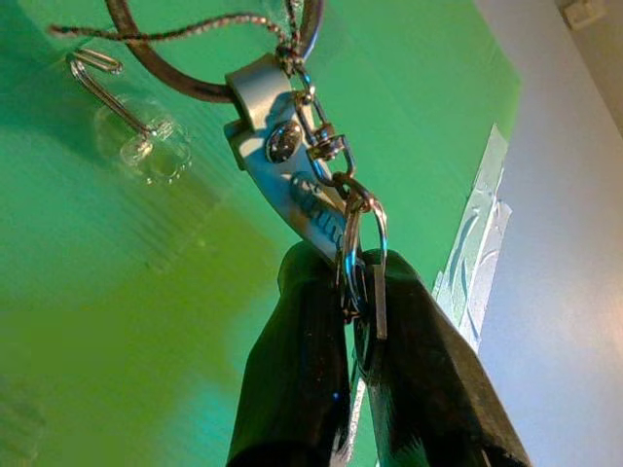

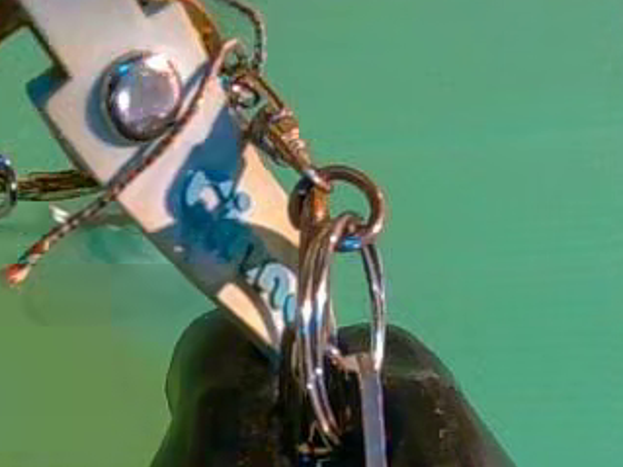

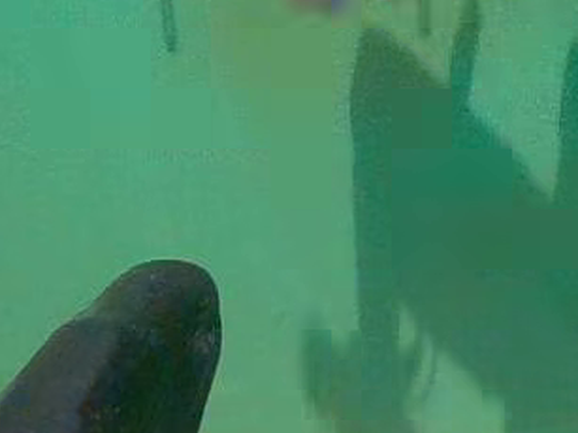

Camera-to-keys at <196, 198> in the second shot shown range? 7.9 cm.
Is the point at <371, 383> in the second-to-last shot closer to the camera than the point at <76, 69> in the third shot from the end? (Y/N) Y.
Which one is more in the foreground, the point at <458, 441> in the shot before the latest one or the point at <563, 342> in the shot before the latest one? The point at <458, 441> in the shot before the latest one.
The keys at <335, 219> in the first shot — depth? 8.4 cm.
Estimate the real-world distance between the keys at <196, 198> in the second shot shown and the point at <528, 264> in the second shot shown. 11.9 cm.
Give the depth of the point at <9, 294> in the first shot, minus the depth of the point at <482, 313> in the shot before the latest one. -7.1 cm.
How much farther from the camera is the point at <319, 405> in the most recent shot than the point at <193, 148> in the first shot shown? 24.4 cm.
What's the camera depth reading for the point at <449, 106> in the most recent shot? 29.0 cm.
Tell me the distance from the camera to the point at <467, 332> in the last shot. 34.3 cm.
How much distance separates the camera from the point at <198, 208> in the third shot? 33.1 cm.
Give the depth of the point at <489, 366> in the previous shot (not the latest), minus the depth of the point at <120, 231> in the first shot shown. 4.4 cm.
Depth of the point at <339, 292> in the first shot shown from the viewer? 7.7 cm.
